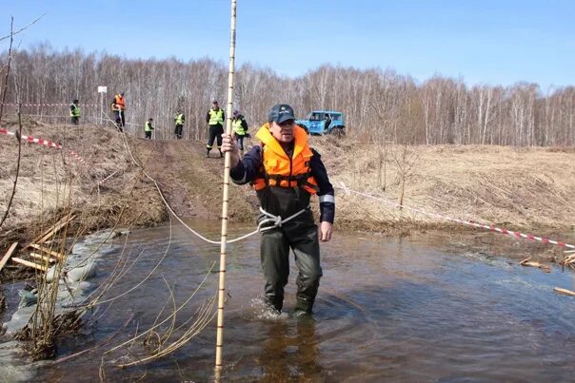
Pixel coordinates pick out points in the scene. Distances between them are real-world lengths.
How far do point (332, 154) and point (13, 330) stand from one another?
61.0 feet

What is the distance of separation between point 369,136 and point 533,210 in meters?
6.91

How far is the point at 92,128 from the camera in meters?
19.1

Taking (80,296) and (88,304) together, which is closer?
(88,304)

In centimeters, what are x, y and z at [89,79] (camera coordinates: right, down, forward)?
(-2393, -1361, 5744)

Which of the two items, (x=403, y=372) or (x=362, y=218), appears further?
(x=362, y=218)

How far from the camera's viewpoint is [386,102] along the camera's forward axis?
1800 cm

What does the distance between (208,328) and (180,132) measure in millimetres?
22384

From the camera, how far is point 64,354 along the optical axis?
3812mm

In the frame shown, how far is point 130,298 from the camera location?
5359 millimetres

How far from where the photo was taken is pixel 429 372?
150 inches

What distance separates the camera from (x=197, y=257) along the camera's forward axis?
761cm

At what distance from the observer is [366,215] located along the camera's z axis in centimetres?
1259

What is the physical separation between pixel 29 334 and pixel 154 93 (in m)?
55.9

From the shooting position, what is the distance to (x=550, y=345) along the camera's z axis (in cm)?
450

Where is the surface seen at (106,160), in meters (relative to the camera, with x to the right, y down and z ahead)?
(-5.94, -1.03, 15.52)

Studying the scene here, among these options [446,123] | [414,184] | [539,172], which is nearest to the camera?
[414,184]

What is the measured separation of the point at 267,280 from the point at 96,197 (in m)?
7.48

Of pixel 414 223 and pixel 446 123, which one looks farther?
pixel 446 123

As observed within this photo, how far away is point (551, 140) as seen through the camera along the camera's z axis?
56.9 meters

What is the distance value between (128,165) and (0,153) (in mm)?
3522

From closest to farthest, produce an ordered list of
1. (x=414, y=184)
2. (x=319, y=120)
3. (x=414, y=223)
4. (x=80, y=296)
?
(x=80, y=296), (x=414, y=223), (x=414, y=184), (x=319, y=120)

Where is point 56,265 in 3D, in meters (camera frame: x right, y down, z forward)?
(-2.01, 0.65, 4.13)
